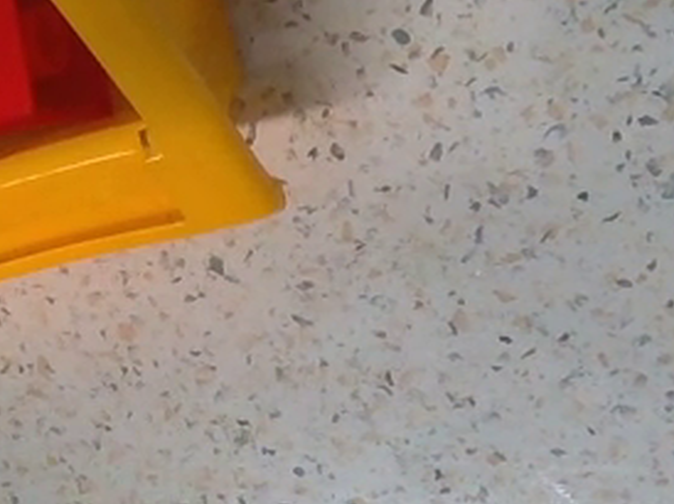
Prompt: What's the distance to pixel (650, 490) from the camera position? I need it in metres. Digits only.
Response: 0.187

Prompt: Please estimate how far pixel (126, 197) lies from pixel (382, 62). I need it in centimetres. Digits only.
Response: 5.6

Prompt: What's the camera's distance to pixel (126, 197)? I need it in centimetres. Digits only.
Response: 16.2

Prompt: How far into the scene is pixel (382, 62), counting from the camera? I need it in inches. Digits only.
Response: 7.3

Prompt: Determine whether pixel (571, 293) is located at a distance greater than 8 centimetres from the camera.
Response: yes

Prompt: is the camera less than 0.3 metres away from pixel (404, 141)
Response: yes

